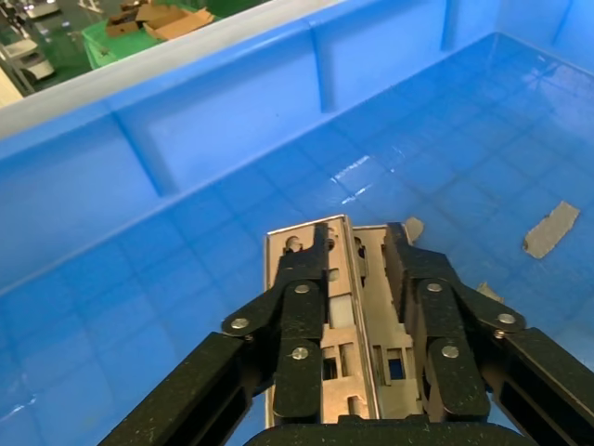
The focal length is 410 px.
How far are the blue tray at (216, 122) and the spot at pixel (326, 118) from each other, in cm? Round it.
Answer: 8 centimeters
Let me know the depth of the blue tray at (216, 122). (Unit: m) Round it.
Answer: 0.24 meters
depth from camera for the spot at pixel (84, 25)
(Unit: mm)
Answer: 2711 millimeters
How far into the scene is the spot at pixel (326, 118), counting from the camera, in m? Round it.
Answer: 0.29 meters
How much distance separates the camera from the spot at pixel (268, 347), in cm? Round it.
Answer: 11 centimeters
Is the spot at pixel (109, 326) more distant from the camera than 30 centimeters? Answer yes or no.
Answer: no
